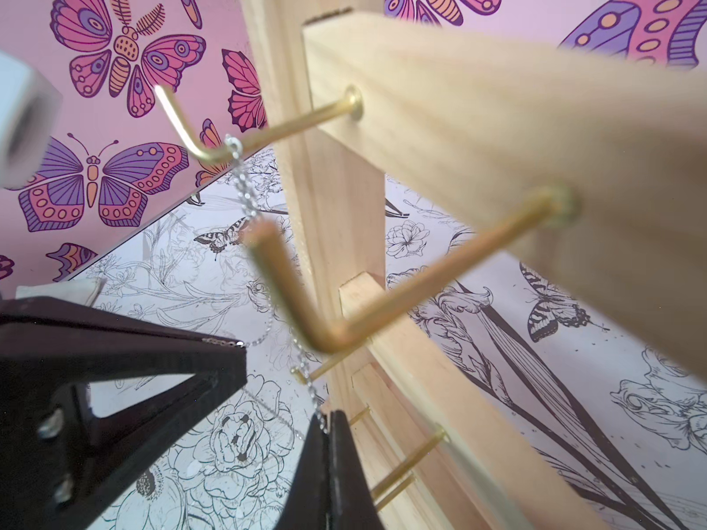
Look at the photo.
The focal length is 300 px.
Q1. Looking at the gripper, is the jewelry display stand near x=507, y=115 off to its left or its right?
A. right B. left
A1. A. right

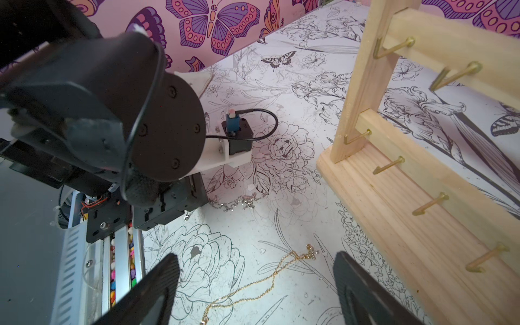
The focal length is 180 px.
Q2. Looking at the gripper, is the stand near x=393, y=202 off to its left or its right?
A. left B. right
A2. B. right

